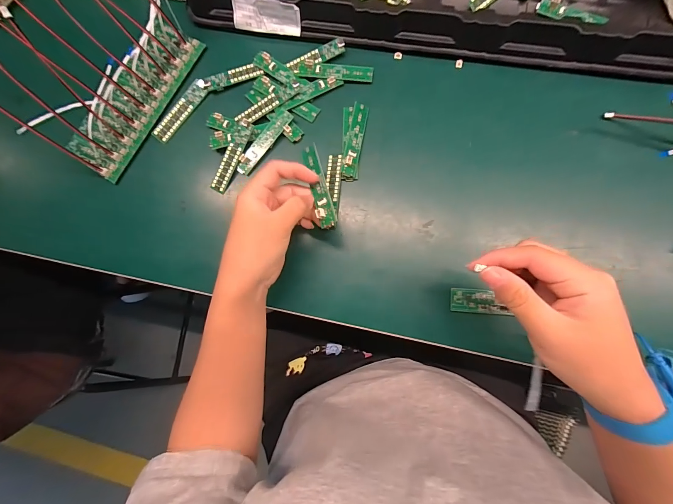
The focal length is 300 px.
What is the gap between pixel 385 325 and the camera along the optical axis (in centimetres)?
31.0

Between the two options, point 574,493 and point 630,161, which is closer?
point 574,493

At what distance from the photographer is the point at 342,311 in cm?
31.8

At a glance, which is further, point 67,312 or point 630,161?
point 67,312

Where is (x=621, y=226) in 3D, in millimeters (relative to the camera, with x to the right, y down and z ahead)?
(283, -26, 300)

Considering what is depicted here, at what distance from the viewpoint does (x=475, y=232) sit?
0.313 meters

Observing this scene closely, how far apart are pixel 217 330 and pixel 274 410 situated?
25.1 centimetres

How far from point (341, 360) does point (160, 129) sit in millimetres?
393

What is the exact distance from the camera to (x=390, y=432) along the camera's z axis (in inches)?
10.70

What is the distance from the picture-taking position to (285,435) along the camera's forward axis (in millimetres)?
379

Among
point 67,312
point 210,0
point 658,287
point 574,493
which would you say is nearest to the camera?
point 574,493

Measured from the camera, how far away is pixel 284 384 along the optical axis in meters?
0.448

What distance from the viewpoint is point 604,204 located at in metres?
0.307

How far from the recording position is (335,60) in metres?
0.345

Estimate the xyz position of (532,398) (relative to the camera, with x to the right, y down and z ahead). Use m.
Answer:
(0.159, 0.119, 0.244)

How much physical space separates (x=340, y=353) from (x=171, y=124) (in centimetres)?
38.1

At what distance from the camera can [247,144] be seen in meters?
0.337

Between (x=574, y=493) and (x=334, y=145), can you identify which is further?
(x=334, y=145)

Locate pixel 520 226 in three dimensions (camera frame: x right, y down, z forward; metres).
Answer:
(0.188, -0.027, 0.310)

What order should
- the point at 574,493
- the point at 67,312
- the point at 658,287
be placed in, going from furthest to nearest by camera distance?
the point at 67,312 > the point at 658,287 > the point at 574,493

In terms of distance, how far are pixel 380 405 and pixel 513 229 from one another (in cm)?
22.9

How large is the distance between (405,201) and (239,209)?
0.172m

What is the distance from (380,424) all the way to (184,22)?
0.500 metres
